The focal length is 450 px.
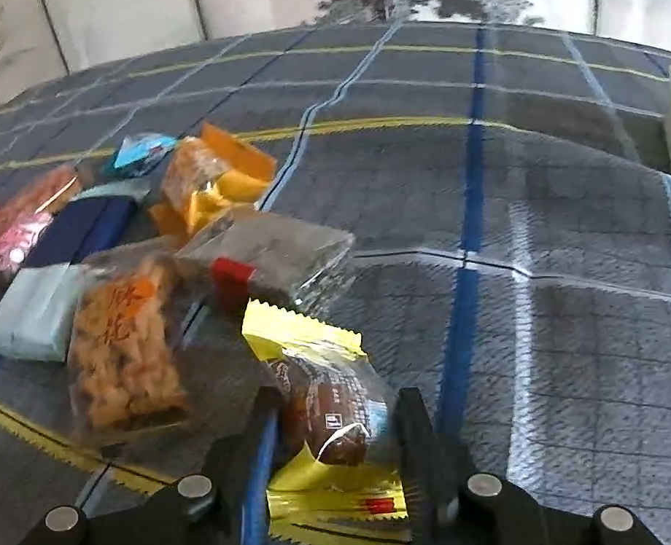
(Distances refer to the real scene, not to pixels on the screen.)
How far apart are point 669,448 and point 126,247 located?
0.754ft

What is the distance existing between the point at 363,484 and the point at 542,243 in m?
0.13

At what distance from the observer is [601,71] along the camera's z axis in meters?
0.34

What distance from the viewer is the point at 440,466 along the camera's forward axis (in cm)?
8.4

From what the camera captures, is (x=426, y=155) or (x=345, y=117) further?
(x=345, y=117)

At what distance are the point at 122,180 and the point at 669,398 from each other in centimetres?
32.2

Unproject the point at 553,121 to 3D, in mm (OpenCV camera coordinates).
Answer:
(145, -102, 264)

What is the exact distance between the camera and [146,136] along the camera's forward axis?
27.0 centimetres

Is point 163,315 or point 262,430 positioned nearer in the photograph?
point 262,430

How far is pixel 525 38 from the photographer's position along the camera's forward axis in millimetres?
423

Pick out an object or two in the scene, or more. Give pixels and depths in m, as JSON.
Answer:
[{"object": "brown snack", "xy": [334, 404], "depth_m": 0.103}]

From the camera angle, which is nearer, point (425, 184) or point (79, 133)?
point (425, 184)

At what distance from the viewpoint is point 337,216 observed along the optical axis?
0.21 m

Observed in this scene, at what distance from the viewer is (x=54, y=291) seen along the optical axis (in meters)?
0.18

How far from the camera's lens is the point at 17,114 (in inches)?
21.59

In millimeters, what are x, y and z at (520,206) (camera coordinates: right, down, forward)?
(86, -31, 196)

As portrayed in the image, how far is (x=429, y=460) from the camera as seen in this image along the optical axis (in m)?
0.09

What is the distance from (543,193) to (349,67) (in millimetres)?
253
